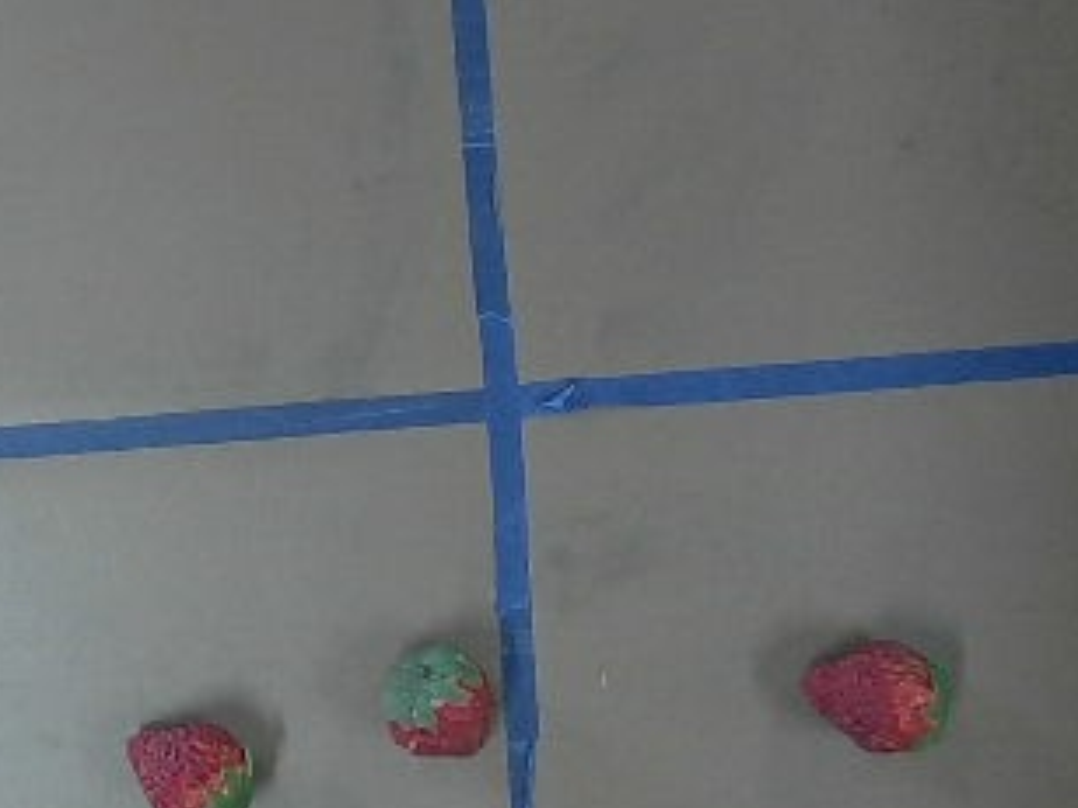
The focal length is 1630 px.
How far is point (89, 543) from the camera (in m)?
0.488
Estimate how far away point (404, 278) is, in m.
0.482
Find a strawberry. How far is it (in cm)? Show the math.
Location: (190, 767)
Endpoints: (148, 797), (241, 750)
Size in pixels = √((241 − 148)² + (797 − 750)²) = 104 px
Real size ≈ 3.0 cm
Distance = focal length × real size / size in pixels = 1630 × 3.0 / 104 = 47.0 cm
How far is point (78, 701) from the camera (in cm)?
49.1
